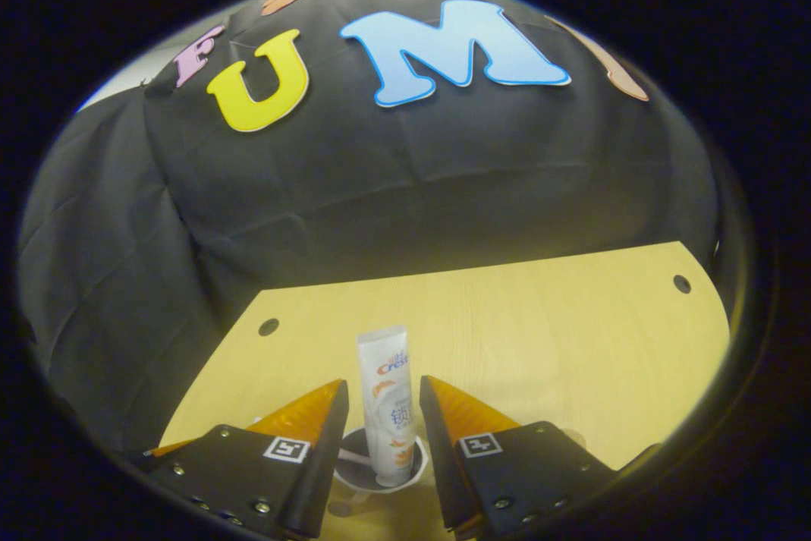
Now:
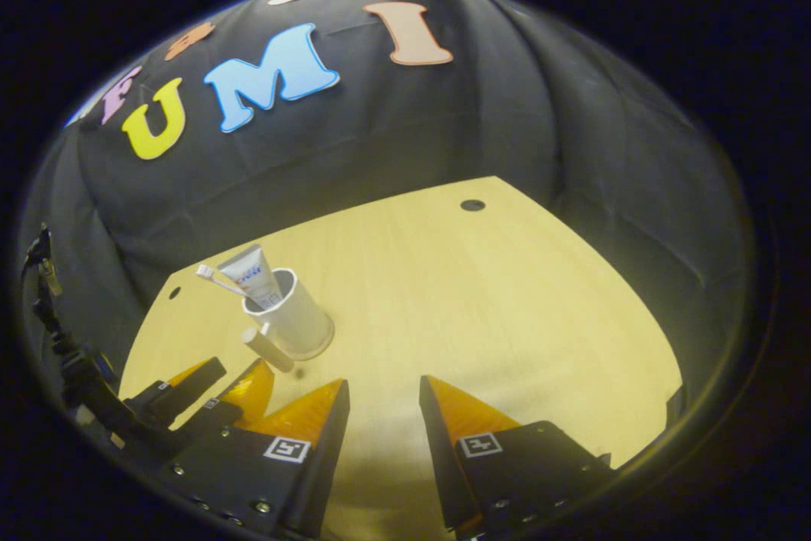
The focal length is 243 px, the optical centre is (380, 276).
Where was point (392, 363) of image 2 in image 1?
out of view
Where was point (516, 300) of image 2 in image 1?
out of view
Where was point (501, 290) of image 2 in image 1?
out of view
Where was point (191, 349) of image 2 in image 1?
hidden
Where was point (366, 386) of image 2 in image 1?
out of view
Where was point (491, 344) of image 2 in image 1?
out of view
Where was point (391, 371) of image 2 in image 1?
out of view
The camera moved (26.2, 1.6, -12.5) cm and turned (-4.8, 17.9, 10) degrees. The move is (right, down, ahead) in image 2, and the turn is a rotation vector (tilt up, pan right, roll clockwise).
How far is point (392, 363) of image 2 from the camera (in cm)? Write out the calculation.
Same point in image 1: out of view, so can't triangulate
Estimated depth ≈ 24.9 cm
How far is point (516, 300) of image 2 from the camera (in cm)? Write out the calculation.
Same point in image 1: out of view, so can't triangulate
Estimated depth ≈ 26.9 cm
